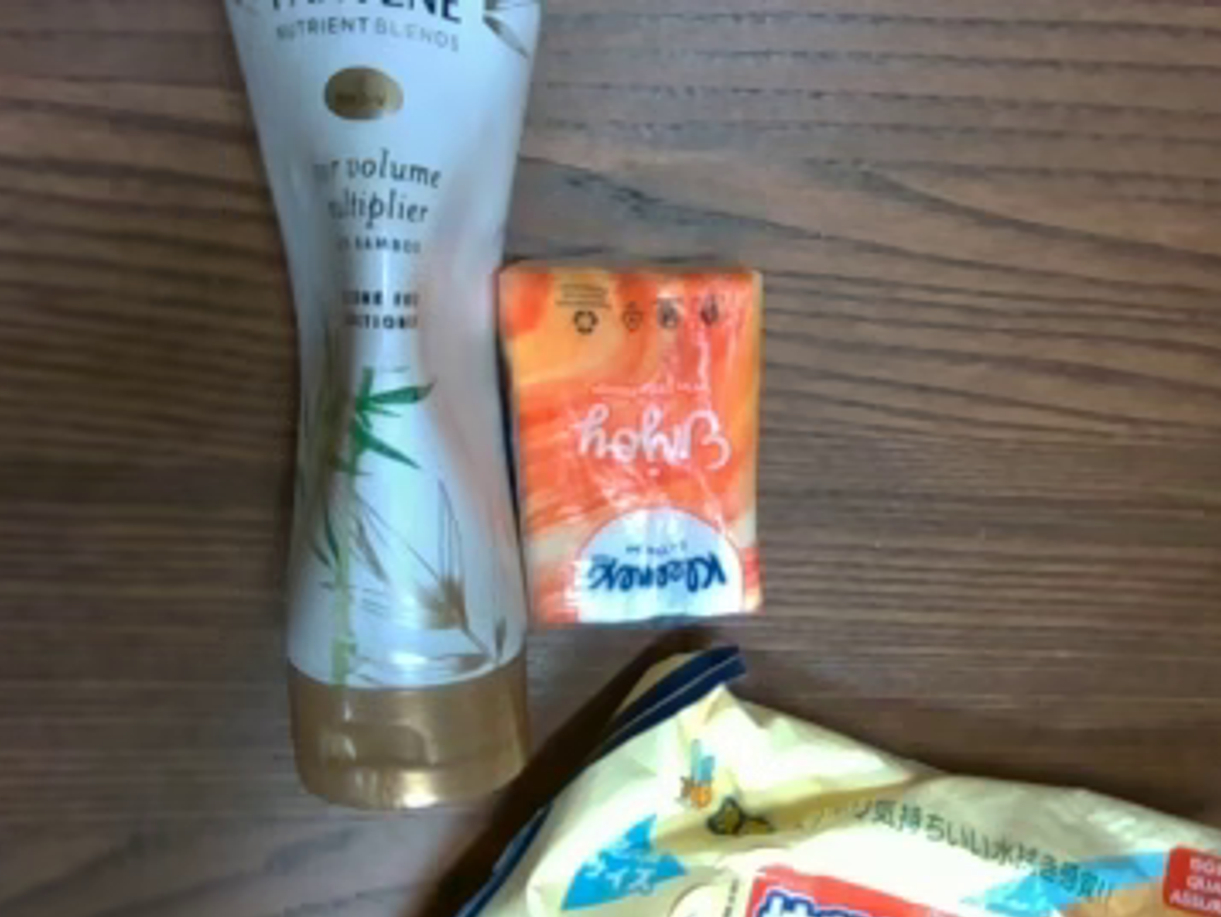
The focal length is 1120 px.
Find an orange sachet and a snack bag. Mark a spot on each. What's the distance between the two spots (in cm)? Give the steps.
Orange sachet: pixel (634, 340), depth ≈ 21.8 cm
Snack bag: pixel (778, 901), depth ≈ 27.1 cm
Offset in the image plane ≈ 12.7 cm
Depth offset = 27.1 - 21.8 = 5.3 cm
Total distance = sqrt(offset in the image plane^2 + depth offset^2) = sqrt(12.7^2 + 5.3^2) = 13.8 cm
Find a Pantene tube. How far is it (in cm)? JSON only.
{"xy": [391, 80], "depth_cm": 17.5}
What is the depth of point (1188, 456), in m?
0.291
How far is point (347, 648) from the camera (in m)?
0.204
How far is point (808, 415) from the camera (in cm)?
26.3
